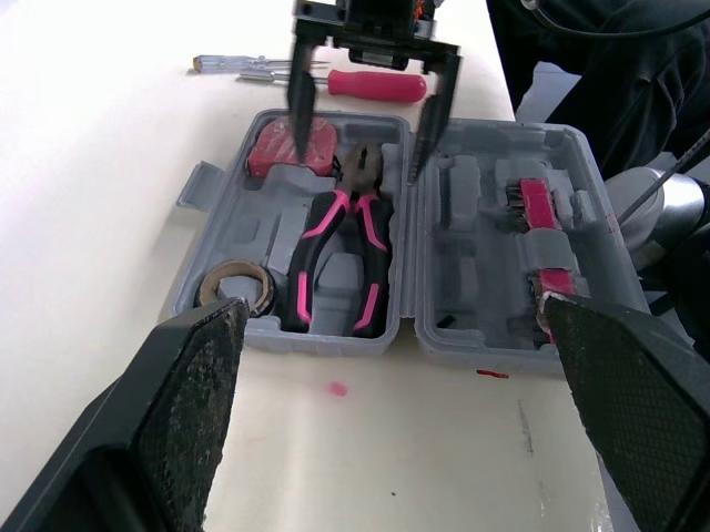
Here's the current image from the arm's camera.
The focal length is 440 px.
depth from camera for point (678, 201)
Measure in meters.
Point (678, 201) sits about 0.38 meters away.
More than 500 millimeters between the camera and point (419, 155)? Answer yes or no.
No
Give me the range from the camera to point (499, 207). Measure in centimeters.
I'd say 27 centimeters.
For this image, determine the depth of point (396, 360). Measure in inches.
It's 9 inches away.
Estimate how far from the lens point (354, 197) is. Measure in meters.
Somewhere near 0.27 meters.
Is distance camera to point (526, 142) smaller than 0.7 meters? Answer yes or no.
Yes
